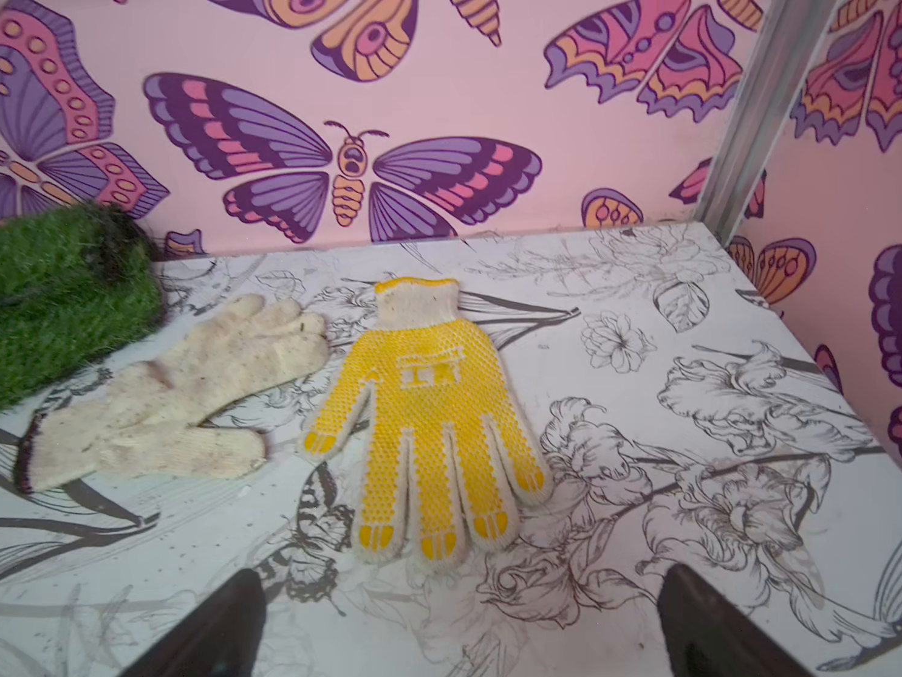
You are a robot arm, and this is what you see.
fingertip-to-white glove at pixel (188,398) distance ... 29.3 centimeters
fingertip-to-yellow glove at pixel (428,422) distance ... 19.0 centimeters
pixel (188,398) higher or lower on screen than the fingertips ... higher
